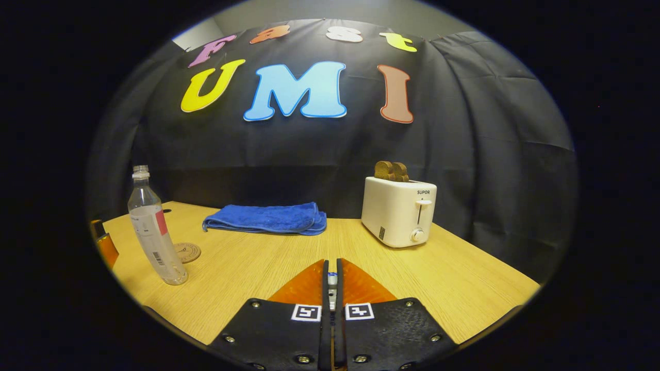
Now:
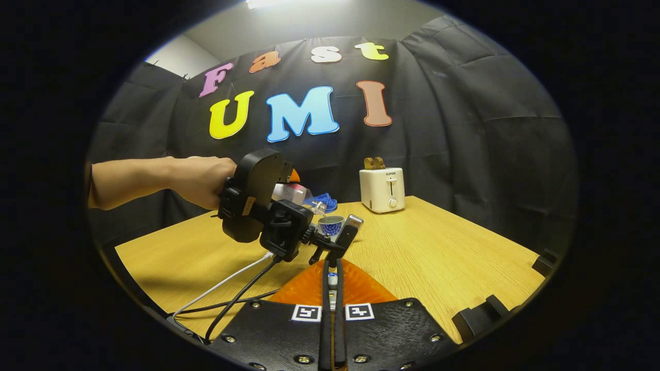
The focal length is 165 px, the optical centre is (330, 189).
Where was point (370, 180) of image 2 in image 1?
[391, 197]
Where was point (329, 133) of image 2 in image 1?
[331, 119]
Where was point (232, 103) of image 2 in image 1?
[216, 72]
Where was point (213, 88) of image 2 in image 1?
[205, 58]
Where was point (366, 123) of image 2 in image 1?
[382, 115]
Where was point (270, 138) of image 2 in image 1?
[248, 115]
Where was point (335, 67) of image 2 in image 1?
[353, 47]
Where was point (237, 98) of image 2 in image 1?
[224, 66]
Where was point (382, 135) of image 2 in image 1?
[399, 134]
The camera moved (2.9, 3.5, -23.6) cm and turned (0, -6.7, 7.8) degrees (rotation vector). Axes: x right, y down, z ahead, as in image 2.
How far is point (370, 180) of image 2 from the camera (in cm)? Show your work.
In image 1: (391, 197)
Lens distortion: small
Without the rotation = (391, 197) rotated by (0, 6.7, -7.8) degrees = (415, 187)
Shift in x = 415 − 370 = 45 px
Pixels from centre = 415 − 330 = 85 px
Depth = (focal length × move right − pixels from centre × move ahead) ÷ shift = (165 × 2.9 − 85 × (-23.6)) ÷ 45 = (478.5 − (-2006)) ÷ 45 = 2484.5 ÷ 45 = 55.2 cm
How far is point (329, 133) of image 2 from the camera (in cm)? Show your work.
In image 1: (331, 119)
Lens distortion: too large to triangulate
Depth ≈ 74.0 cm
